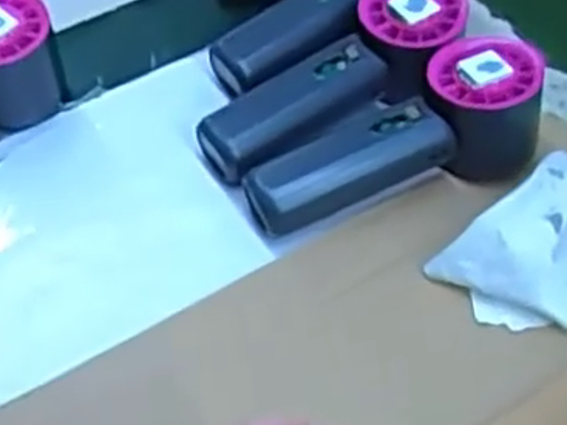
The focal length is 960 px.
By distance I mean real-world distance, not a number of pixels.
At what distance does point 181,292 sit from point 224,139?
0.08 metres

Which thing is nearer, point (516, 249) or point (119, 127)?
point (516, 249)

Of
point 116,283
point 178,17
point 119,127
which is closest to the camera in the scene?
point 116,283

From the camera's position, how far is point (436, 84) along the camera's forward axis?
1.572 ft

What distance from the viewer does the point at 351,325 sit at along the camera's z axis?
0.45m

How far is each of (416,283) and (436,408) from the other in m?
0.07

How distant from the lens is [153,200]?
19.42 inches

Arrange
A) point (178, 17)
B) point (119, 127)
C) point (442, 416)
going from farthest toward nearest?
1. point (178, 17)
2. point (119, 127)
3. point (442, 416)

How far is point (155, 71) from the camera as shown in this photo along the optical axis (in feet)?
1.80

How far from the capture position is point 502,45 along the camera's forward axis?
1.603 ft

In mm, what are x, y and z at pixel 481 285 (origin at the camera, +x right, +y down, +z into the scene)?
(93, 34, 448)

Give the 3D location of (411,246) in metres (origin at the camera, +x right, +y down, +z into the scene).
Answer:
(0.063, 0.017, 0.475)

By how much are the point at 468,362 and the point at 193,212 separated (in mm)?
155

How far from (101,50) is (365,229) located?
0.640 feet

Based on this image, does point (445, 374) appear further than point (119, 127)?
No

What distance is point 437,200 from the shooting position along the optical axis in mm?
495

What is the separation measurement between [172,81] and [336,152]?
121 millimetres

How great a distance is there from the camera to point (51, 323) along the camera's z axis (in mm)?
448

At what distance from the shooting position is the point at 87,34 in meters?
0.57

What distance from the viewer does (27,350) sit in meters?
0.44

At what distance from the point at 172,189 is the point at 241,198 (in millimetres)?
36

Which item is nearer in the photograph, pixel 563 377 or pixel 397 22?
pixel 563 377

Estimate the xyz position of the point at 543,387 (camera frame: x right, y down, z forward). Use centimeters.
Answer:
(11.6, 7.8, 42.5)
